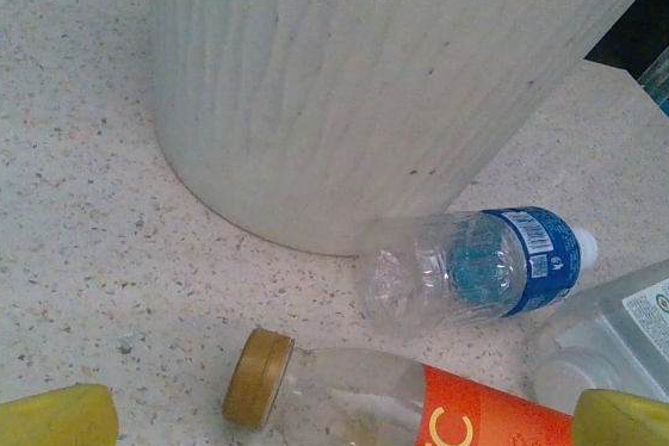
<question>which way should the gripper go, right or left, to give the blue-label bottle at (491, 266) more room?
(1) left
(2) right</question>
<answer>1</answer>
<question>Looking across the image horizontally, which side of the gripper fingers is the orange-label bottle at (432, 433) on?
(1) left
(2) right</question>
<answer>2</answer>
<question>To put the bin at (348, 87) where the white-label bottle at (646, 326) is, should it go right or left in the photo?
(1) left
(2) right</question>
<answer>2</answer>
<question>The bin at (348, 87) won't move. To reach it, does the white-label bottle at (646, 326) go up or down in the image?
(1) down
(2) up</question>
<answer>2</answer>
